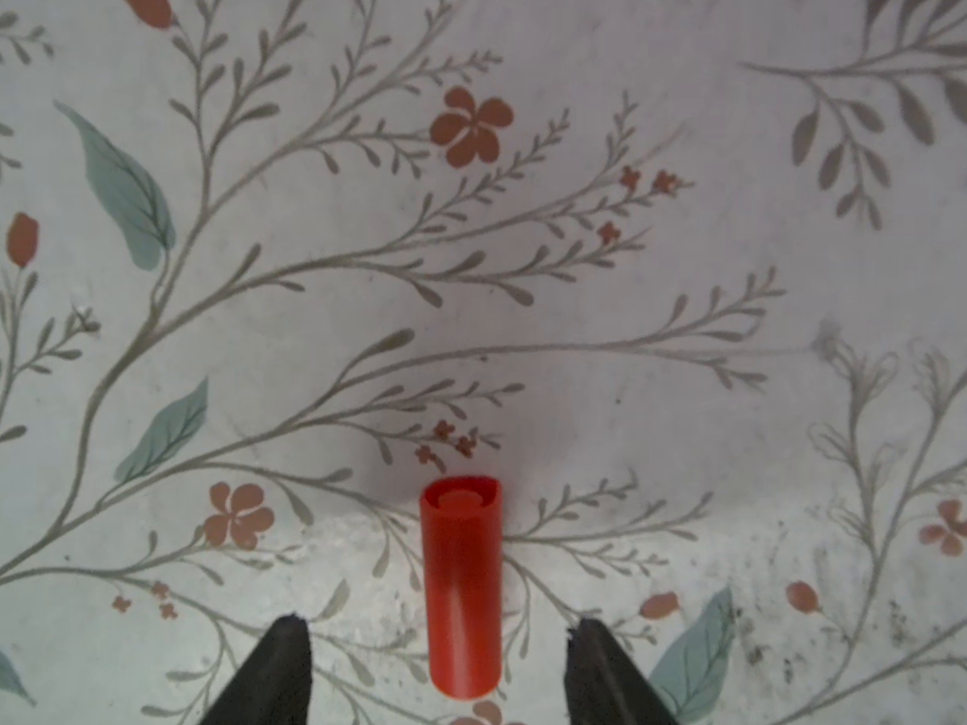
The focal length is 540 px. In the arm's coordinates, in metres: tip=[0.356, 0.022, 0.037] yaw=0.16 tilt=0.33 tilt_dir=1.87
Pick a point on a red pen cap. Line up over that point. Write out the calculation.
Red pen cap: at (463, 502)
Going straight down, the gripper lands at: (435, 614)
Error right in the image ≈ 0.005 m
Error up in the image ≈ 0.019 m
Image right, in the arm's axes = (cos(yaw), sin(yaw)) = (cos(0.16), sin(0.16)) = (0.987, 0.159)
Image up, in the arm's axes = (-sin(yaw), cos(yaw)) = (-0.159, 0.987)
Move = error right * image right + error up * image up = 0.005 * (0.987, 0.159) + 0.019 * (-0.159, 0.987) = (0.002, 0.020) m
New position = tip + move = (0.356, 0.022) + (0.002, 0.020) = (0.358, 0.042) m
Length of the move = sqrt(0.002^2 + 0.020^2) = 0.02010 m
Lined up to begin with (within 0.02 m)? 0.02010 >= 0.02, so no
